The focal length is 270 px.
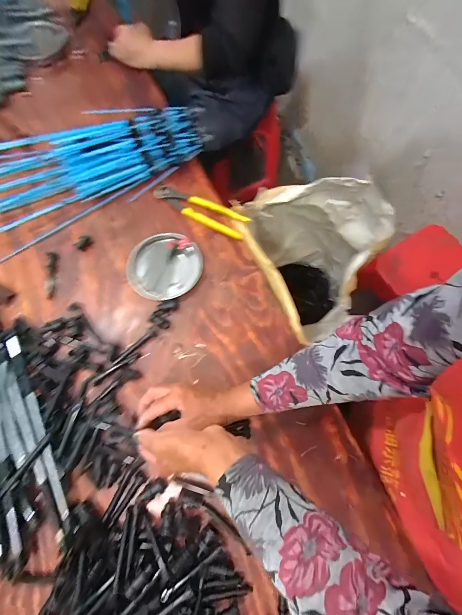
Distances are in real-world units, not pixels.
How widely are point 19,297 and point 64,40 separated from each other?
666 millimetres

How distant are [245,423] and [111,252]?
41.4 centimetres

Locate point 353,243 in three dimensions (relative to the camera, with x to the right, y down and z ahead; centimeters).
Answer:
(32.4, -16.8, 71.9)

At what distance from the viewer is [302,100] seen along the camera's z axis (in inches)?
46.16

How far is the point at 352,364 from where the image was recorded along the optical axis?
31.4 centimetres

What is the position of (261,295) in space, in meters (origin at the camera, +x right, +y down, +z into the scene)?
(0.059, -0.024, 0.523)

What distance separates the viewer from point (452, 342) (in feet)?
0.72

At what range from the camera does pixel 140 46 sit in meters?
0.66

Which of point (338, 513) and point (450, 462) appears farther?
point (338, 513)

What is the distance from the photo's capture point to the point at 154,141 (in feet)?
1.85

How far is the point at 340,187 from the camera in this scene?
1.980 ft

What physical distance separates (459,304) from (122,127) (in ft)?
2.07

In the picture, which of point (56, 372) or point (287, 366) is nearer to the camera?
point (287, 366)

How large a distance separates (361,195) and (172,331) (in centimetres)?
50.3

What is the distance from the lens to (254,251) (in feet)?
1.80

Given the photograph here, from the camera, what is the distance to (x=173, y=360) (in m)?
0.49

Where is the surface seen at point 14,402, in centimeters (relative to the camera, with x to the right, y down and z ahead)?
(-35.4, 15.5, 44.4)

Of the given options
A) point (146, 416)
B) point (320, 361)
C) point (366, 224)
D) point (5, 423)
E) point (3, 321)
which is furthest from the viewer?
point (366, 224)

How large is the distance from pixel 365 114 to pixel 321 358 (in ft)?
3.69

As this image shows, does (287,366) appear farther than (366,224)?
No

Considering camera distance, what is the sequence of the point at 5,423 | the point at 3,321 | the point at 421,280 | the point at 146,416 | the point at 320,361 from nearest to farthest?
the point at 320,361
the point at 146,416
the point at 5,423
the point at 3,321
the point at 421,280

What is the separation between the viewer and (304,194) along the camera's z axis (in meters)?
0.63

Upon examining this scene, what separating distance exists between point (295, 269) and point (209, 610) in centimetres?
92.9
